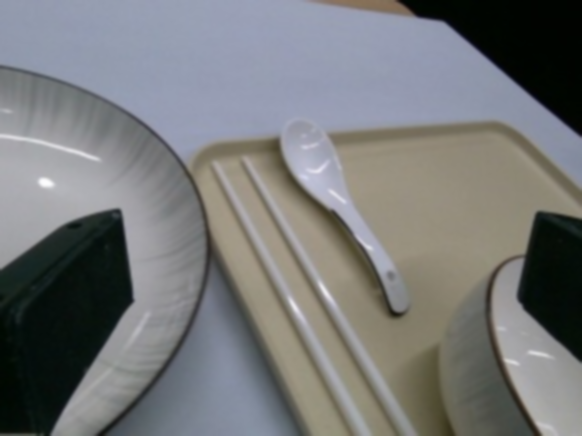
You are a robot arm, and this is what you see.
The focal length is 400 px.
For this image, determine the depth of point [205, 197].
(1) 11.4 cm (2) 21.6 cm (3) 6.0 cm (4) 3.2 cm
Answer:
(2)
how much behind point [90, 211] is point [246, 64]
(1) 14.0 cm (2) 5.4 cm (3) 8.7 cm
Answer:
(1)
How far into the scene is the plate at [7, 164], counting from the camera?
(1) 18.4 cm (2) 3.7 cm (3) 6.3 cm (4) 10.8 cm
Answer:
(1)
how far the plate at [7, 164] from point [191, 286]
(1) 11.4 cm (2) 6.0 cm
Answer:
(1)
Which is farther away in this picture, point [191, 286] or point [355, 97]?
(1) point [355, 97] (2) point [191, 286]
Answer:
(1)
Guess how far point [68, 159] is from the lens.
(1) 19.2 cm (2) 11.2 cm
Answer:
(1)
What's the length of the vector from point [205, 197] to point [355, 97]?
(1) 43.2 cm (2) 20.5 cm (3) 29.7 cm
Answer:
(2)
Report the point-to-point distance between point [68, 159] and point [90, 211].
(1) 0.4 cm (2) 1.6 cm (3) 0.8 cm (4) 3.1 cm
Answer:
(4)
